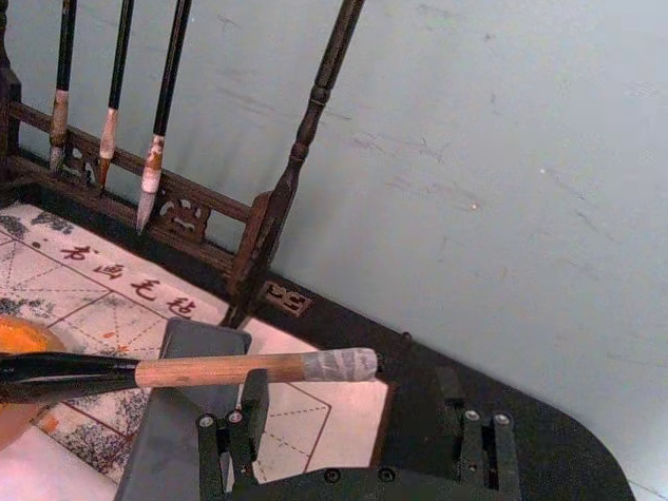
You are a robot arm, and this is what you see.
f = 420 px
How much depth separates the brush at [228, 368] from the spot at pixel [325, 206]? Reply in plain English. About 23 cm.
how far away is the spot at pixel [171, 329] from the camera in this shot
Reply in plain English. It's 24 cm away.
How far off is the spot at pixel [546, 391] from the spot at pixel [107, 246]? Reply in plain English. It's about 45 cm.
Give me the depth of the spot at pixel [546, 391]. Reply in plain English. 42 cm.
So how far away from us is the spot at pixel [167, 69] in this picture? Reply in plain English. 27 cm or so.
